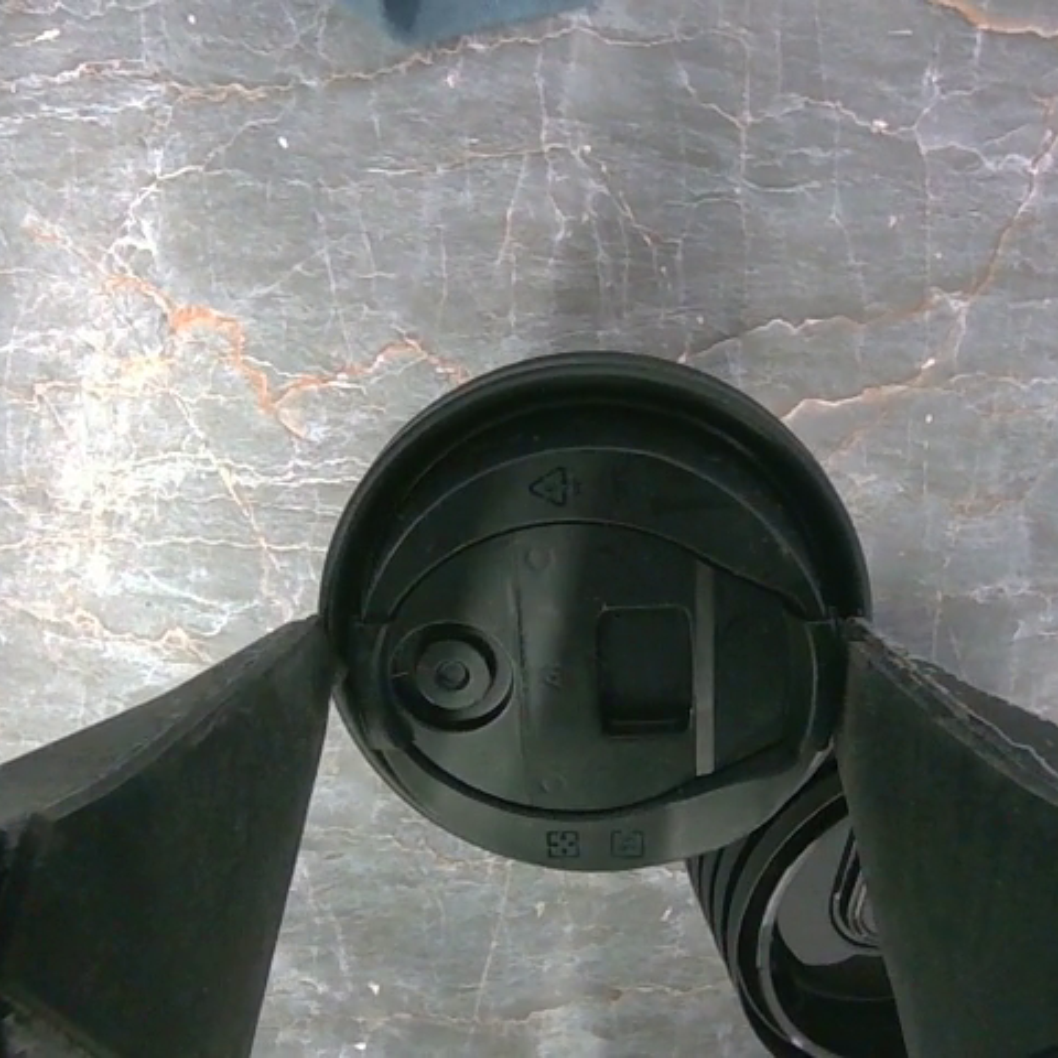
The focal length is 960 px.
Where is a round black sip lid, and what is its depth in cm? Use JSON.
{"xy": [598, 571], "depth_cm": 14.0}
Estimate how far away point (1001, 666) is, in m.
0.28
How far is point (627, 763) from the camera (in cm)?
15.0
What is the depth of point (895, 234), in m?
0.23
